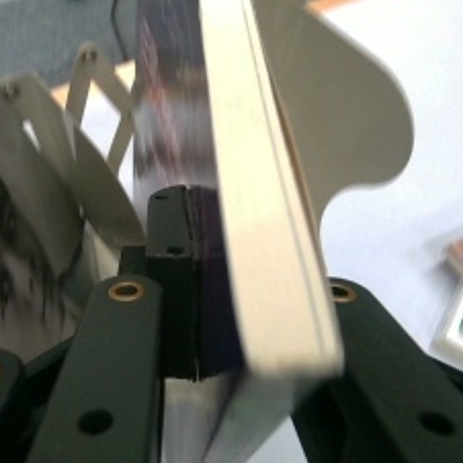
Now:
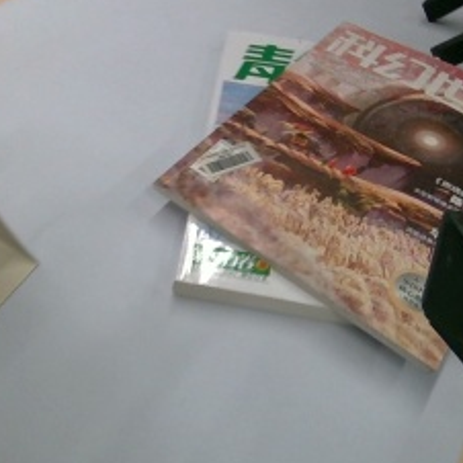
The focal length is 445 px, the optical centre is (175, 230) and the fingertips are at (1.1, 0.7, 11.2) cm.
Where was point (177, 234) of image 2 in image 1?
[446, 293]
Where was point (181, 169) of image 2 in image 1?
out of view
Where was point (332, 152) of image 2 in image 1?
out of view
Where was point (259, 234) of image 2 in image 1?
out of view
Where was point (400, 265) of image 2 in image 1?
out of view
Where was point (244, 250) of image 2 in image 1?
out of view
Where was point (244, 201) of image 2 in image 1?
out of view
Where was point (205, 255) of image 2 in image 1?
out of view
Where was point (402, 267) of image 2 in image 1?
out of view
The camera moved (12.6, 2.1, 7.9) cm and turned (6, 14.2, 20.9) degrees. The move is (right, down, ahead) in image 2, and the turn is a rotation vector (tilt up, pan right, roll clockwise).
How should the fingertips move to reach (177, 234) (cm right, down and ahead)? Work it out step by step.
Match in image 1: (446, 293)
Lens distortion: small
Without the rotation = (446, 293) rotated by (-6, -14.2, -20.9) degrees = (328, 258)
Disparity in x = 328 - 177 = 151 px
Pixels from centre = 328 - 175 = 153 px
Depth = (focal length * move right - pixels from centre * move ahead) / disparity = (445 * 12.6 - 153 * 7.9) / 151 = (5607 - 1208.7) / 151 = 4398.3 / 151 = 29.1 cm
Right of the camera = (x - centre x) * depth / focal length = (177 - 175) * 29.1 / 445 = 0.1 cm
Down from the camera = (y - centre y) * depth / focal length = (234 - 230) * 29.1 / 445 = 0.3 cm
Offset = (right, down, depth) - fingertips = (0.1, 0.3, 29.1) - (1.1, 0.7, 11.2) = (-1.0, -0.4, 17.9) cm
If I closed now, would that point be between the fingertips? no
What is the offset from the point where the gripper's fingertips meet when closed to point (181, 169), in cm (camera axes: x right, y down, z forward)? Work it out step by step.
Match in image 1: out of view, so can't triangulate
Depth ≈ 29.1 cm
Right of the camera = (x - centre x) * depth / focal length = (181 - 175) * 29.1 / 445 = 0.4 cm
Down from the camera = (y - centre y) * depth / focal length = (169 - 230) * 29.1 / 445 = -4.0 cm
Offset = (right, down, depth) - fingertips = (0.4, -4.0, 29.1) - (1.1, 0.7, 11.2) = (-0.7, -4.7, 17.9) cm
If I closed now, would that point be between the fingertips? no
